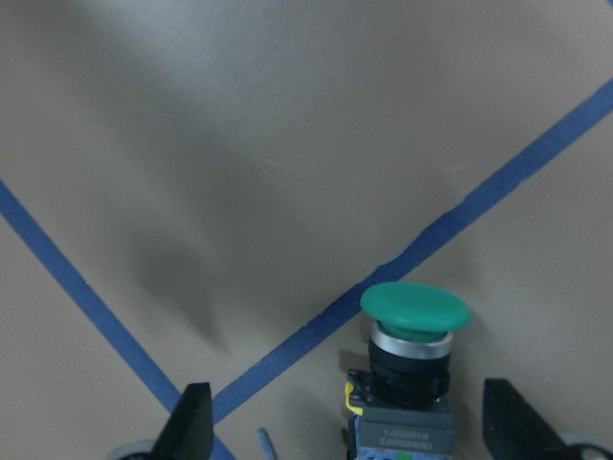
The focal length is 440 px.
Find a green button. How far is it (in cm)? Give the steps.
Position in the image: (414, 311)
Edge pixels: (361, 304), (469, 320)
Apparent size = √((469 − 361)² + (320 − 304)²) = 109 px
Physical size ≈ 3.8 cm
Distance = focal length × physical size / apparent size = 440 × 3.8 / 109 = 15.3 cm
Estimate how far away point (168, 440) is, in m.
0.113
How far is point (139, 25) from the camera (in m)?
0.184
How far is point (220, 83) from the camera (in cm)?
18.4
